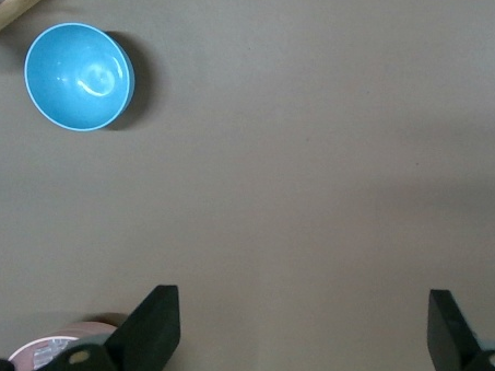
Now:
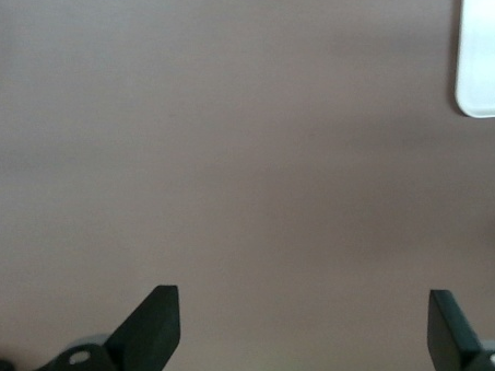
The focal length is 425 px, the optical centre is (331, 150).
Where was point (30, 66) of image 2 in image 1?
[212, 96]
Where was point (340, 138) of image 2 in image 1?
[441, 168]
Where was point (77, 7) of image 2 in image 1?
[251, 55]
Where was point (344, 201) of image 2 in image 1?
[442, 225]
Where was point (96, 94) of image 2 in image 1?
[255, 120]
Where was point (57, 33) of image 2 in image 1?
[235, 73]
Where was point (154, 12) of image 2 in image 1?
[305, 60]
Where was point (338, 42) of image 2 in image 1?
[445, 88]
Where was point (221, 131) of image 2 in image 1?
[344, 156]
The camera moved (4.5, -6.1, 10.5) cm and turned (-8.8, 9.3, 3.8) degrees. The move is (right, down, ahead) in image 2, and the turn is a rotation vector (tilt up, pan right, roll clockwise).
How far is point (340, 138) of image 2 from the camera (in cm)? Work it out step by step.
Match in image 1: (441, 168)
Lens distortion: small
With the camera's turn undone = (441, 168) rotated by (8.8, -9.3, -3.8) degrees = (369, 98)
Disparity in y = 98 - 138 = -40 px
Pixels from centre = 98 - 150 = -52 px
Depth = (focal length · move down - pixels from centre · move ahead) / disparity = (425 · (-6.1) - (-52) · 10.5) / (-40) = (-2592.5 - (-546)) / (-40) = -2046.5 / (-40) = 51.2 cm
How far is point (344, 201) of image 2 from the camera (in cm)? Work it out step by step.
Match in image 1: (442, 225)
Lens distortion: small
With the camera's turn undone = (442, 225) rotated by (8.8, -9.3, -3.8) degrees = (372, 153)
Disparity in y = 153 - 201 = -48 px
Pixels from centre = 153 - 150 = 3 px
Depth = (focal length · move down - pixels from centre · move ahead) / disparity = (425 · (-6.1) - 3 · 10.5) / (-48) = (-2592.5 - 31.5) / (-48) = -2624 / (-48) = 54.7 cm
